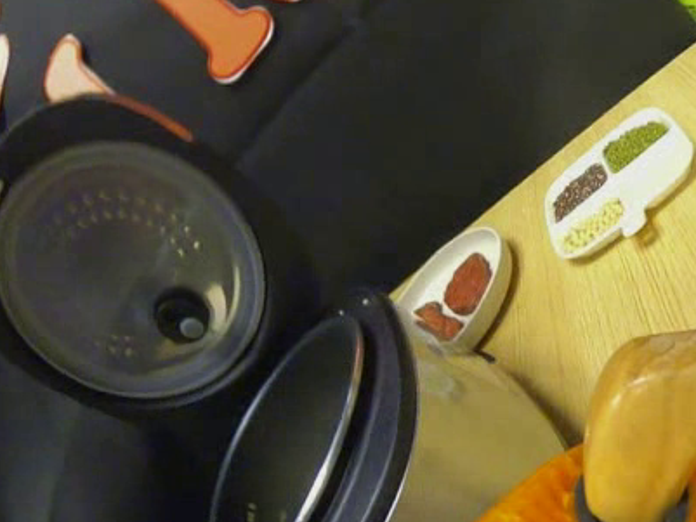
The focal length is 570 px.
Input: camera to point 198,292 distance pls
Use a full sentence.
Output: Point 198,292 lies at roughly 0.405m from the camera.
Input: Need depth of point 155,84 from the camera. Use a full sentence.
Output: Point 155,84 is at a depth of 0.754m.
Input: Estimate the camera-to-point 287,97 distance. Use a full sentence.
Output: The depth of point 287,97 is 0.726m.
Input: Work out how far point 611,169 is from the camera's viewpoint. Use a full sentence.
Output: Point 611,169 lies at roughly 0.499m from the camera.
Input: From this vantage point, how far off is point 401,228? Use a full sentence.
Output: From the lens, point 401,228 is about 0.838m away.
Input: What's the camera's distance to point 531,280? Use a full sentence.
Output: The camera sees point 531,280 at a depth of 0.532m.
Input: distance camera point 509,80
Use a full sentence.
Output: Seen from the camera, point 509,80 lies at a depth of 0.642m.
